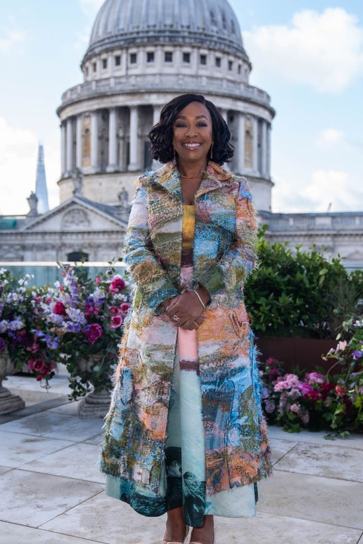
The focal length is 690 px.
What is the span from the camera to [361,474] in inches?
205

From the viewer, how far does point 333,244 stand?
48.9 m

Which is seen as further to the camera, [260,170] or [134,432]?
[260,170]

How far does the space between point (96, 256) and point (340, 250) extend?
56.6ft

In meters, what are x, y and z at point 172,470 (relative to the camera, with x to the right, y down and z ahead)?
(-0.05, 1.04, 3.60)

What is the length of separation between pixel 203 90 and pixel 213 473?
189 ft

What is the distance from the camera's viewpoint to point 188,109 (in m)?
3.77

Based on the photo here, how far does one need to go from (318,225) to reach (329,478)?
45.8 metres

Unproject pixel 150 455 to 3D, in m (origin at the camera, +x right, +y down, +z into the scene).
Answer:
(-0.16, 0.93, 3.48)

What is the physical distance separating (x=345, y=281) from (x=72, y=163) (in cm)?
5965

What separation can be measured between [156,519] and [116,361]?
2957 mm

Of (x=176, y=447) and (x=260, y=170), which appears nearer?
(x=176, y=447)

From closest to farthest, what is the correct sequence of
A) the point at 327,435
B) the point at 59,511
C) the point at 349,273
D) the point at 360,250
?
the point at 59,511 → the point at 327,435 → the point at 349,273 → the point at 360,250

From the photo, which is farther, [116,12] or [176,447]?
[116,12]

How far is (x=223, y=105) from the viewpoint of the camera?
59.9m

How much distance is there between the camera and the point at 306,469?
5.34 meters

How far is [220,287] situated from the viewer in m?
3.50

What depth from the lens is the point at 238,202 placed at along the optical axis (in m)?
3.72

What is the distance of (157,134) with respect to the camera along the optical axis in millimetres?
3878

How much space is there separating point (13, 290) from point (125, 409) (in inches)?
176

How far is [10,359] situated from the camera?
7550mm

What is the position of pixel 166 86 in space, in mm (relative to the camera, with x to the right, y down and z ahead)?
(-1243, -15864, 59474)

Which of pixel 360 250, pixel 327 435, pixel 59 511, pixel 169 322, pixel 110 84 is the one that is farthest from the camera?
pixel 110 84
